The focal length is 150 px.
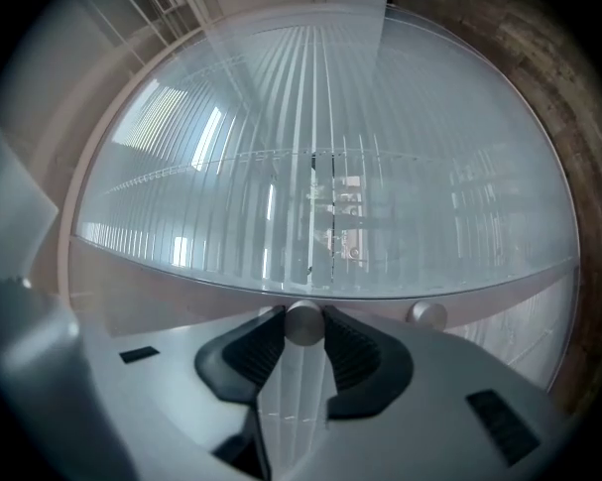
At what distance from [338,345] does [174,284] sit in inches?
6.86

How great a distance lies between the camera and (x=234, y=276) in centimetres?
14.2

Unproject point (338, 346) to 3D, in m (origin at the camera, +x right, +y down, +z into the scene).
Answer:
(0.025, 0.072, 0.088)

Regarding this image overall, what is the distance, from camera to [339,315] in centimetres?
9.6

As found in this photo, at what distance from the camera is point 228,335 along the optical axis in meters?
0.063

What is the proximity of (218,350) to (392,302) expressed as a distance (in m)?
0.124

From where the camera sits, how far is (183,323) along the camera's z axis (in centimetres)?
13.6

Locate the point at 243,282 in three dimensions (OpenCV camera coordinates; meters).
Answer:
(-0.056, 0.041, 0.138)

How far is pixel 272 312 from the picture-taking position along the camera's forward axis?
10.1 centimetres

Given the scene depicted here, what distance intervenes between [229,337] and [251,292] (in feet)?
0.202

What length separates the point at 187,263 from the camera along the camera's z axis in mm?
151

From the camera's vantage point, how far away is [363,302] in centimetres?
11.5

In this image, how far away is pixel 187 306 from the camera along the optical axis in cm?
13.2

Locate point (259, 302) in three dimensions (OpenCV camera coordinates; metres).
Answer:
(-0.036, 0.053, 0.121)

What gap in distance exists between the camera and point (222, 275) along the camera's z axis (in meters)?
0.142
